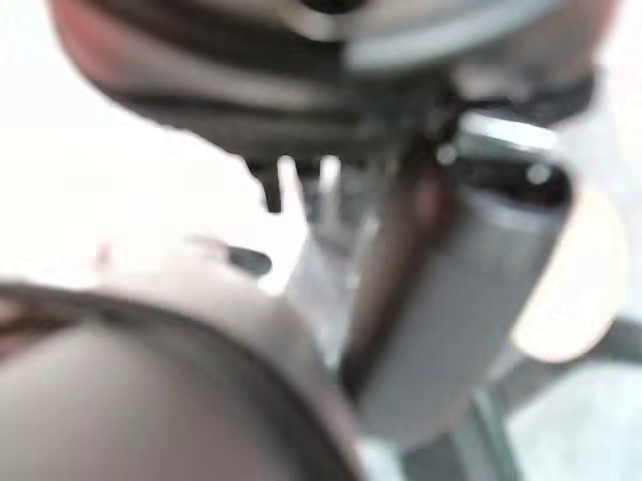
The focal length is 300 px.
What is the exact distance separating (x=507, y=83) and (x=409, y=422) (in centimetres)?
6.9

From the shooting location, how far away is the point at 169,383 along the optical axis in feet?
0.141

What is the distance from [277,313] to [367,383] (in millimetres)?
25

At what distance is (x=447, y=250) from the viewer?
0.043 meters

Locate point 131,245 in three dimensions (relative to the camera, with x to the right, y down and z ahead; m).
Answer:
(-0.071, -0.002, 0.107)

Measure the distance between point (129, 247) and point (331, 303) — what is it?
0.091m

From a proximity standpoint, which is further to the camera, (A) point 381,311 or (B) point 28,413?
(A) point 381,311

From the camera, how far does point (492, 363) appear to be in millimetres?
57

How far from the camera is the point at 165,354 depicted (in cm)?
4.6

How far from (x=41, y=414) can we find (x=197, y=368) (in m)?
0.018

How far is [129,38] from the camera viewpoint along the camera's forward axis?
4.8 cm

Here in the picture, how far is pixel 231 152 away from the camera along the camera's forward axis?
69 mm

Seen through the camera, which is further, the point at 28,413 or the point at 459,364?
the point at 459,364

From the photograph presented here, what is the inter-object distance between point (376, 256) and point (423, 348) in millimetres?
19

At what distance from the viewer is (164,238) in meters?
0.112

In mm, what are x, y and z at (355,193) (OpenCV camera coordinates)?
(9, -24, 126)

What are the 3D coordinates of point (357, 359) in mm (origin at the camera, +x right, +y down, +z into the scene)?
(5, 23, 65)

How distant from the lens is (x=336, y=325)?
0.168 meters

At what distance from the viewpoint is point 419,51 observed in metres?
0.036
